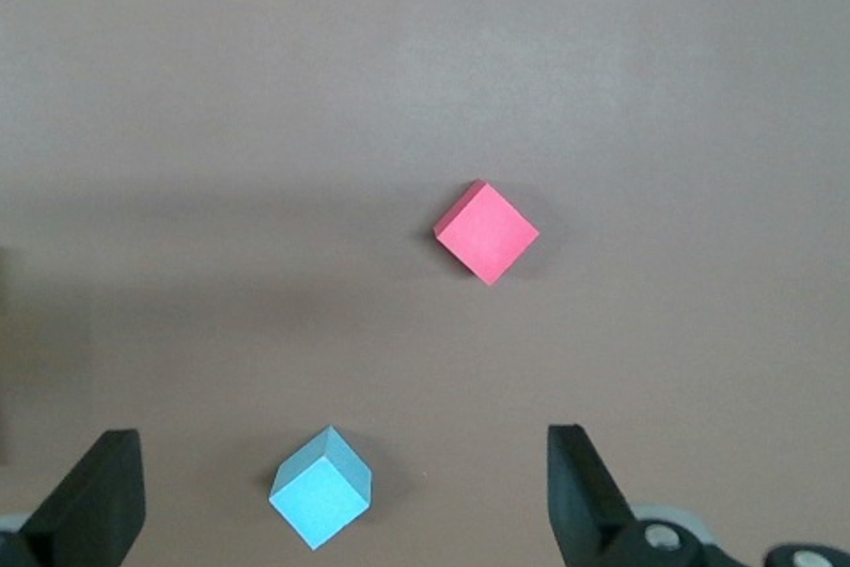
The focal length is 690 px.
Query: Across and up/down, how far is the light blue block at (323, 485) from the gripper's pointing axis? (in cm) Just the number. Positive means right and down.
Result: (-4.2, 23.2)
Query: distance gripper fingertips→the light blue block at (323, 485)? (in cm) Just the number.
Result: 44.3
